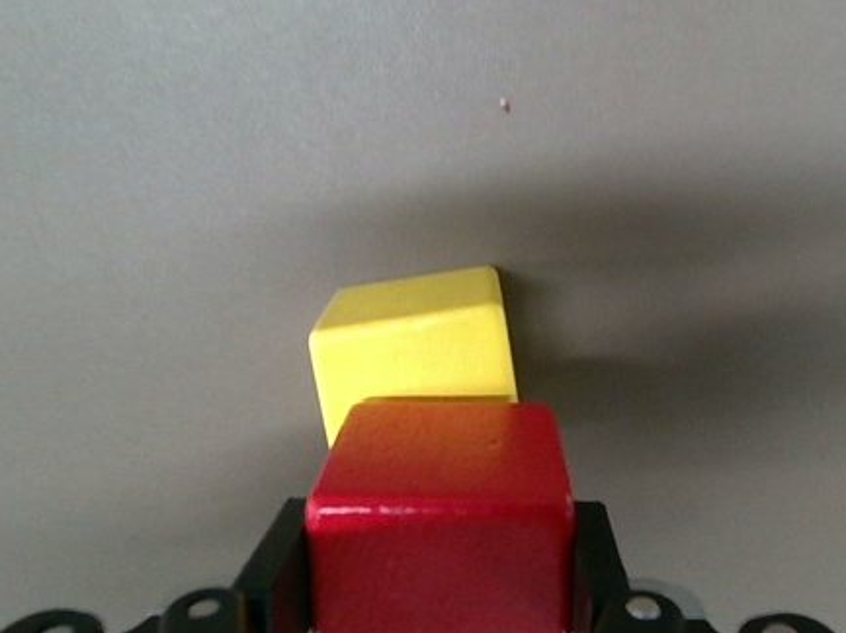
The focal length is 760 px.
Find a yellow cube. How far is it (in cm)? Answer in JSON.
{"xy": [417, 344], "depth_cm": 18.9}
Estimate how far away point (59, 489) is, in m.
0.243
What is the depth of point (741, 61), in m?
0.224
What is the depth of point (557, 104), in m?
0.224
